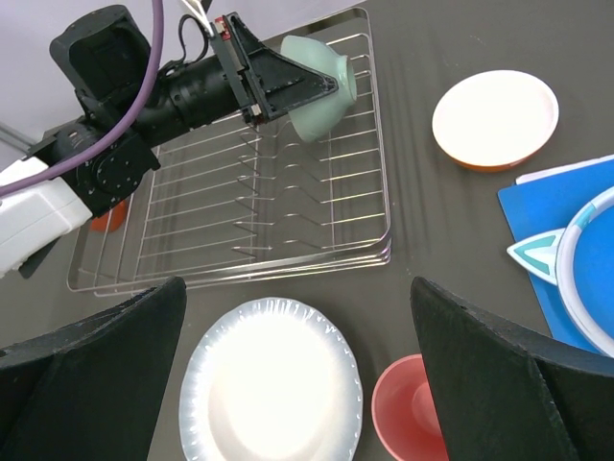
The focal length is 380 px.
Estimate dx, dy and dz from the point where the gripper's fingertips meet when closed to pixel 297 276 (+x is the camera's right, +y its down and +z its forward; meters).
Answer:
(-0.007, 0.032, 0.313)

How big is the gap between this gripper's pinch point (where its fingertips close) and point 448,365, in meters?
0.062

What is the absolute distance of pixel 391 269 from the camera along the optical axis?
1.377 feet

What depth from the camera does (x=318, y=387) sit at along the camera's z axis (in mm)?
389

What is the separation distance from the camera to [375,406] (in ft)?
0.914

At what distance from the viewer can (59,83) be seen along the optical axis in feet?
2.422

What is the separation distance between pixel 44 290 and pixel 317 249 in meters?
0.504

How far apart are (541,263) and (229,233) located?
374 mm

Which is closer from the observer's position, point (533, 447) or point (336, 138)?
point (533, 447)

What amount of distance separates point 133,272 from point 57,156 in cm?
29.3

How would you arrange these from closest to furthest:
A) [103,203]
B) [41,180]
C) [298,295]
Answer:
[41,180] → [103,203] → [298,295]

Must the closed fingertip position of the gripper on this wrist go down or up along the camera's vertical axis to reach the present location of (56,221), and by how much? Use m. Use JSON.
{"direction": "up", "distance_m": 0.030}

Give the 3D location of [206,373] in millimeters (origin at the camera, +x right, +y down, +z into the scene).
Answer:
(-114, 159, 427)

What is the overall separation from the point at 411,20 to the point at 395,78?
0.108 meters

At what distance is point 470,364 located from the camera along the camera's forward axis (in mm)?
97

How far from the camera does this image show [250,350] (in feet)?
1.412

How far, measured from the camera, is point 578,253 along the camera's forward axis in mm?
351

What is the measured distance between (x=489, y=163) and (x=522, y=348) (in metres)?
0.330

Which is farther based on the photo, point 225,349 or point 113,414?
point 225,349

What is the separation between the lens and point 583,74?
420mm

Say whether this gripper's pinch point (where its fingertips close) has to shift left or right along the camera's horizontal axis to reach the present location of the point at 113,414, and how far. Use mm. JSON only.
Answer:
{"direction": "left", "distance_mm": 44}

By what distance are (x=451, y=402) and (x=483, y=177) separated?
0.365m

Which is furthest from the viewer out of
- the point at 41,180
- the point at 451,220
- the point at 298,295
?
the point at 298,295

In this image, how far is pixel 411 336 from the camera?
0.385m

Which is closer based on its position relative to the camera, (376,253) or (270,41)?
(376,253)

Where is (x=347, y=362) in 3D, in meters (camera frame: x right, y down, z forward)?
(0.040, 0.126, 0.366)

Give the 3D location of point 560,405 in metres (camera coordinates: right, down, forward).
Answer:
(0.043, 0.029, 0.063)
